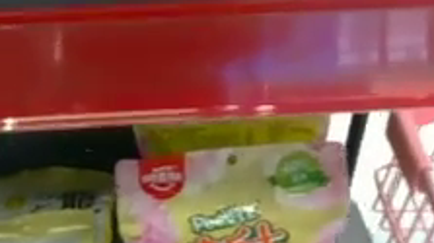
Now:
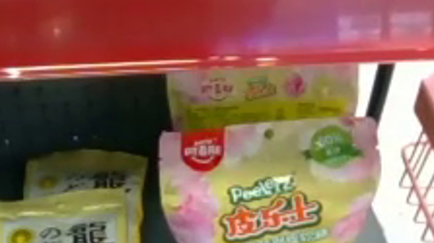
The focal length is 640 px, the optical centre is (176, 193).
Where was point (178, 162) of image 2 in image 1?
[136, 190]
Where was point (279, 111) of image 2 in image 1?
[248, 133]
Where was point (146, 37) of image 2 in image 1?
[50, 90]
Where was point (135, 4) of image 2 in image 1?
[35, 55]
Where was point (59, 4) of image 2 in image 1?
out of view
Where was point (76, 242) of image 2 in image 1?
out of view
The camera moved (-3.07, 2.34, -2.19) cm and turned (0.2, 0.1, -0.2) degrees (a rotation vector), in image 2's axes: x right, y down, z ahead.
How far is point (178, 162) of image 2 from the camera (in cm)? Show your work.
In image 1: (136, 190)
Lens distortion: small
Corrected for the turn = (136, 190) rotated by (-0.2, -0.1, 0.2) degrees = (135, 192)
Parallax in x = 135 - 178 = -43 px
Pixels from centre = 135 - 176 = -41 px
Depth = (focal length * move right - pixels from centre * move ahead) / parallax = (640 * (-3.07) - (-41) * (-2.19)) / (-43) = (-1964.8 - 89.79) / (-43) = -2054.59 / (-43) = 47.8 cm
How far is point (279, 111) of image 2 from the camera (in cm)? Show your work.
In image 1: (248, 133)
Lens distortion: small
Corrected for the turn = (248, 133) rotated by (-0.2, -0.1, 0.2) degrees = (247, 136)
Parallax in x = 247 - 279 = -32 px
Pixels from centre = 247 - 176 = 71 px
Depth = (focal length * move right - pixels from centre * move ahead) / parallax = (640 * (-3.07) - 71 * (-2.19)) / (-32) = (-1964.8 - (-155.49)) / (-32) = -1809.31 / (-32) = 56.5 cm
